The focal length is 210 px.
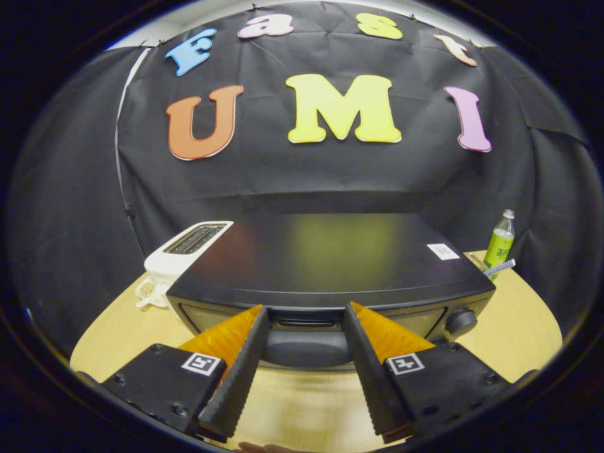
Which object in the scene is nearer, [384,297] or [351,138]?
[384,297]

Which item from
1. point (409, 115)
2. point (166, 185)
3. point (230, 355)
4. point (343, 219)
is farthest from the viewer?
point (166, 185)

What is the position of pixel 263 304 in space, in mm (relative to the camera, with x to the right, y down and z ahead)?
(-29, 68, 144)

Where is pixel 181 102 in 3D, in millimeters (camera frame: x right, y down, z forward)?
(-456, -542, 531)

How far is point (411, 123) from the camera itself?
50.1 centimetres

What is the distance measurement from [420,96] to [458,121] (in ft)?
0.523

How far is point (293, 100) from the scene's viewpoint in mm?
530

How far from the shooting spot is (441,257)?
187 millimetres

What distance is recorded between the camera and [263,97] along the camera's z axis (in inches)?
20.87

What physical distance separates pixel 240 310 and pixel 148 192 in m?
0.789

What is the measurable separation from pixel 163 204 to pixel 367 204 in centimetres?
72.2

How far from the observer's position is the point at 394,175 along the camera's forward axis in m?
0.554

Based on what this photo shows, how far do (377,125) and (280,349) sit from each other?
653 mm

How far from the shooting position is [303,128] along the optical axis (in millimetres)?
554

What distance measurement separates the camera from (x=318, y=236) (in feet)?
0.851

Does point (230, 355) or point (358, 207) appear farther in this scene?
point (358, 207)

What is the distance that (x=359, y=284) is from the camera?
0.533 feet
